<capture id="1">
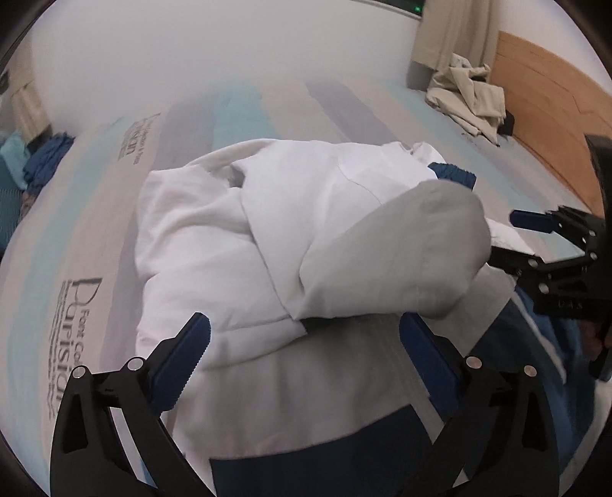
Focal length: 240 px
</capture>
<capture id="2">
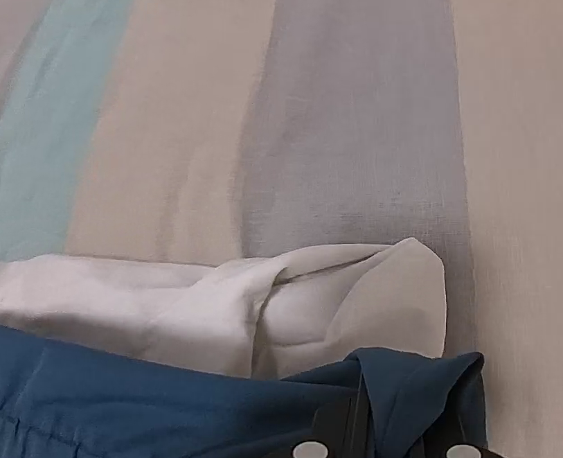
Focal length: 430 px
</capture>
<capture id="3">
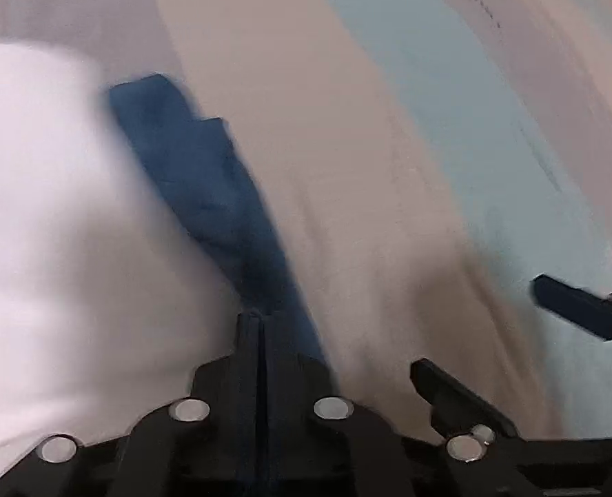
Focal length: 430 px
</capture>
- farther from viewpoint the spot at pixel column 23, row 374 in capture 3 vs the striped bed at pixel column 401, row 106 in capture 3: the striped bed at pixel column 401, row 106 in capture 3
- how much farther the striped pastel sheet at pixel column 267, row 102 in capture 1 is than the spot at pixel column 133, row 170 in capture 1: 18.4 cm
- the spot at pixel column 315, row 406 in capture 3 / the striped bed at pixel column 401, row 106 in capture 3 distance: 26.4 cm
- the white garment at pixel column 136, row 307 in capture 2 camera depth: 23.6 cm
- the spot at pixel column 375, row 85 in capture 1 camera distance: 70.9 cm
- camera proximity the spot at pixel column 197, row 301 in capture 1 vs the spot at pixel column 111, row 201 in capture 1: the spot at pixel column 197, row 301 in capture 1
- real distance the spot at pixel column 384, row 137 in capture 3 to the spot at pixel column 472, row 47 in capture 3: 16.6 cm
